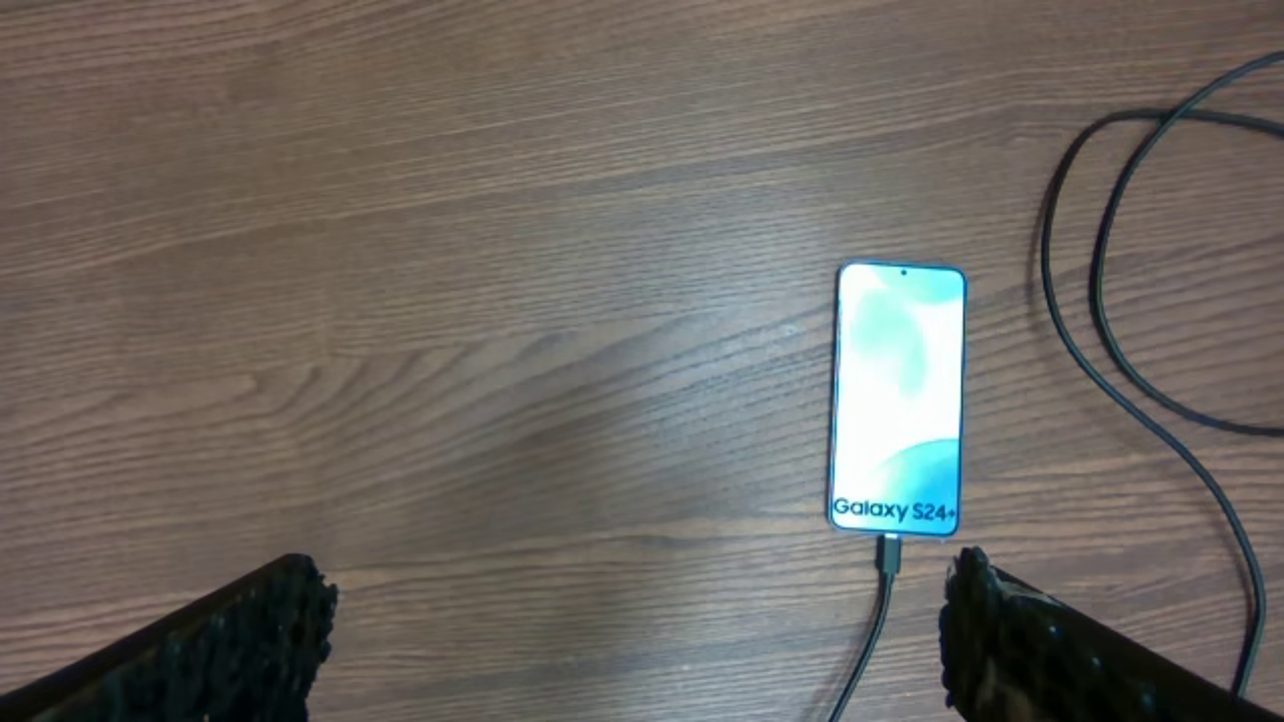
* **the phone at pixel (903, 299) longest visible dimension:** 0.16 m.
